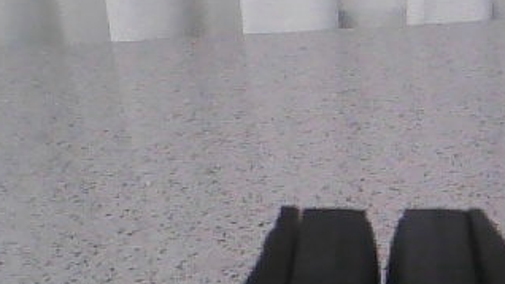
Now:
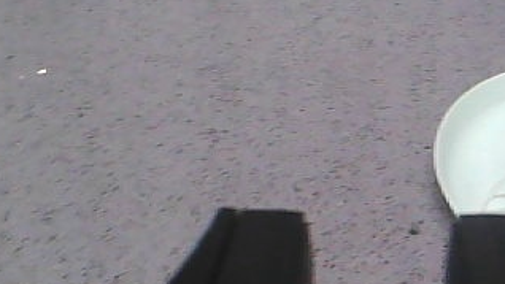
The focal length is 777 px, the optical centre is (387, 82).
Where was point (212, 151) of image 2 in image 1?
[356, 135]
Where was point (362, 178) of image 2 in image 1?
[502, 146]
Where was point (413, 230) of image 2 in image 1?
out of view
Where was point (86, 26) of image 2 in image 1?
[240, 75]
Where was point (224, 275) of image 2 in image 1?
on the gripper
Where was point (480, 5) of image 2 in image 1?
out of view
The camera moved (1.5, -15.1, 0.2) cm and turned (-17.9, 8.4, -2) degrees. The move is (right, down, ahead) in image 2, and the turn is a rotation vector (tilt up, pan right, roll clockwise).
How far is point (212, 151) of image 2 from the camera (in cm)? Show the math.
Same point in image 1: (356, 135)
Lens distortion: small
Corrected for the turn = (356, 135) rotated by (17.9, -8.4, 2) degrees = (239, -117)
Disparity in y = -117 − 151 = -268 px
Pixels from centre = -117 − 82 = -199 px
Depth = (focal length × move down − pixels from centre × move ahead) / disparity = (777 × (-15.1) − (-199) × 0.2) / (-268) = (-11732.7 − (-39.8)) / (-268) = -11692.9 / (-268) = 43.6 cm
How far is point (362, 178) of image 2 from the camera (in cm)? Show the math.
Same point in image 1: (502, 146)
Lens distortion: small
Corrected for the turn = (502, 146) rotated by (17.9, -8.4, 2) degrees = (390, -98)
Disparity in y = -98 − 178 = -276 px
Pixels from centre = -98 − 82 = -180 px
Depth = (focal length × move down − pixels from centre × move ahead) / disparity = (777 × (-15.1) − (-180) × 0.2) / (-276) = (-11732.7 − (-36)) / (-276) = -11696.7 / (-276) = 42.4 cm
